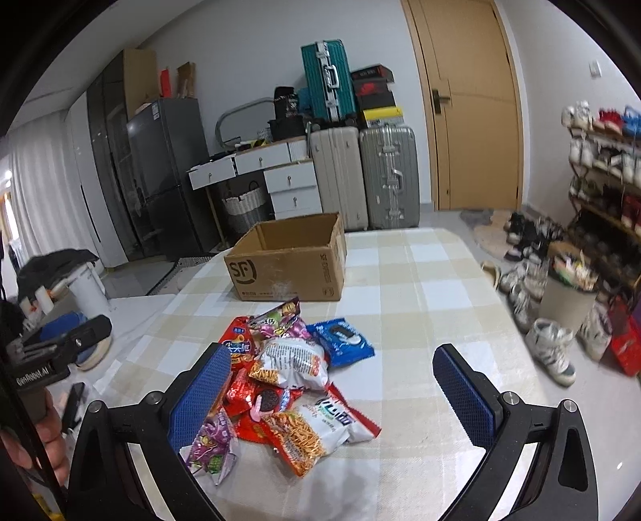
Query: Estimate the camera's range to the blue cookie pack. Tell me briefly.
Result: About 34.5 cm from the camera.
Query: Width of the white chip bag greater than 5 cm? Yes or no?
Result: Yes.
